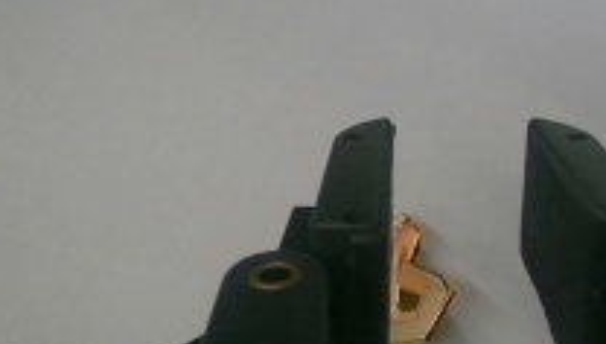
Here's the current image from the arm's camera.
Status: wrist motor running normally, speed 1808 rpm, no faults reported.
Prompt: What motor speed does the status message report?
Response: 1808 rpm

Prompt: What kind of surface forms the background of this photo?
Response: A plain grey surface

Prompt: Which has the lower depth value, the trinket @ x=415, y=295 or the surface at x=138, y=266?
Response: the trinket @ x=415, y=295

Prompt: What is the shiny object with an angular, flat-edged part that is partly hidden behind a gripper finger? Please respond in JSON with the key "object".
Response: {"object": "small metallic trinket"}

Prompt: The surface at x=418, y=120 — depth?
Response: 18.1 centimeters

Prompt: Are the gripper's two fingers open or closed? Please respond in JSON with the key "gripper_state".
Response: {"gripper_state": "open"}

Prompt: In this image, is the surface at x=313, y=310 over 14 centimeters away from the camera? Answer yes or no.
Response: no

